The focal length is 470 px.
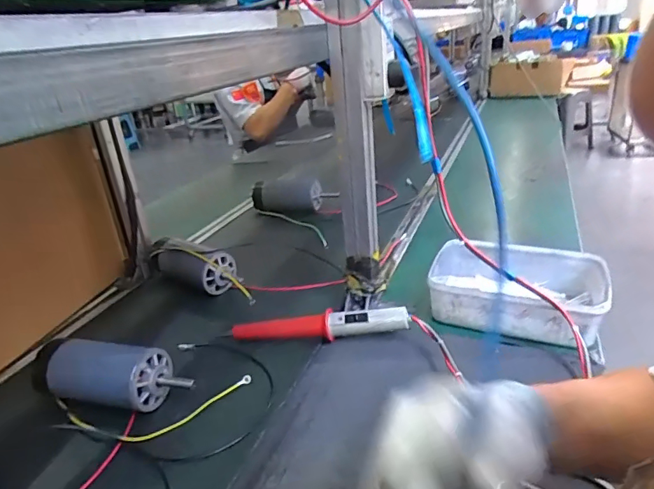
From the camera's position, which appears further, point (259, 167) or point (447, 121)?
point (447, 121)

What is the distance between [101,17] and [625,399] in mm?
416

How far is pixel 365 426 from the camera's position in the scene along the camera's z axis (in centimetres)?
49.9

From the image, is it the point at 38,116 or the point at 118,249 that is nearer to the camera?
the point at 38,116

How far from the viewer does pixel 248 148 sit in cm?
207.3

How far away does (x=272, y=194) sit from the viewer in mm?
1141

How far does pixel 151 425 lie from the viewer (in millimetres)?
539

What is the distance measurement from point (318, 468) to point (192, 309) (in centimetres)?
41.7

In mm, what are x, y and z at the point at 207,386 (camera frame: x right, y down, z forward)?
(-151, 180, 587)

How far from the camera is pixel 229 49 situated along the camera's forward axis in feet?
1.27

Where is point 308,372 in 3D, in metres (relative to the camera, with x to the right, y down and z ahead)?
(-0.024, 0.164, 0.593)

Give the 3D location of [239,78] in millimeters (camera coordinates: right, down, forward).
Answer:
(-75, -142, 399)

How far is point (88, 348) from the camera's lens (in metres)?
0.59

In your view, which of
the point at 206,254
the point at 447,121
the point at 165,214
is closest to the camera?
the point at 206,254

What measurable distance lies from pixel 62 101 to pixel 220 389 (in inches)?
16.56

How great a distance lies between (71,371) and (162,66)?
1.379 ft

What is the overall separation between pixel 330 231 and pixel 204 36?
2.305 ft

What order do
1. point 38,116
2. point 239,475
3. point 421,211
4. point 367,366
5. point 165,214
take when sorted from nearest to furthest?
point 38,116, point 239,475, point 367,366, point 421,211, point 165,214

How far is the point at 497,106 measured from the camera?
2.36m

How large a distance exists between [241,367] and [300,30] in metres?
0.42

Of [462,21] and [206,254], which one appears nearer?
[206,254]

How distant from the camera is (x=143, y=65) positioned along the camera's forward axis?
30.2 cm

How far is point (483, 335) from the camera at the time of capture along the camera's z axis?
629 millimetres
